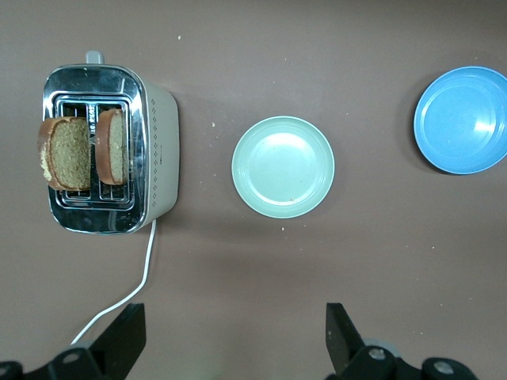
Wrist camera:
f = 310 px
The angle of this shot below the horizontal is 82°.
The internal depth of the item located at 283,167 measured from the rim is 15 mm.
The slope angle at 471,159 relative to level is 14°.
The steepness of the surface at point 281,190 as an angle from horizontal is 2°.
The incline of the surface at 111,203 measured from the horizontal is 6°.
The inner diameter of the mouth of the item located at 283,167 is 184 mm.
